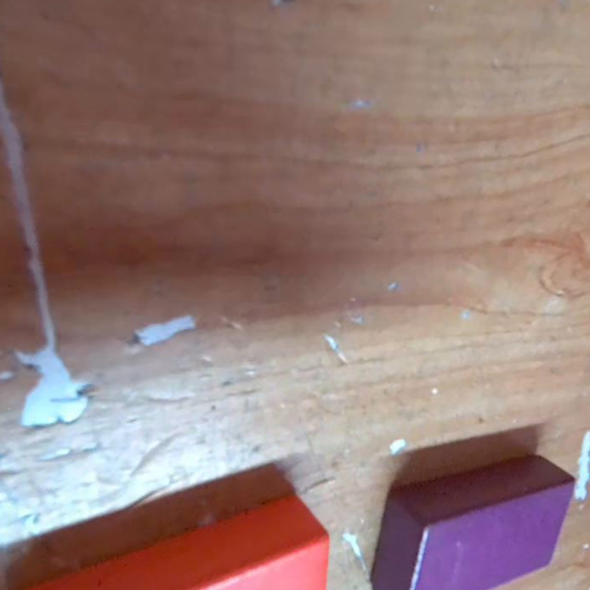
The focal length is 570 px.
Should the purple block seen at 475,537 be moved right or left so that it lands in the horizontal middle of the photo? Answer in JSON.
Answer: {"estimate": "left"}
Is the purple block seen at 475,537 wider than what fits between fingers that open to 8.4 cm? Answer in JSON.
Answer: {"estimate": false}
